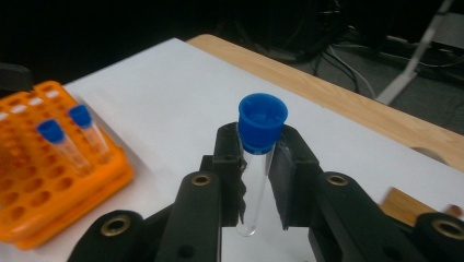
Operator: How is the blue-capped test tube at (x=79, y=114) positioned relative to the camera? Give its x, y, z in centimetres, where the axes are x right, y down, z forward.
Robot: (-13.8, -1.5, 21.5)
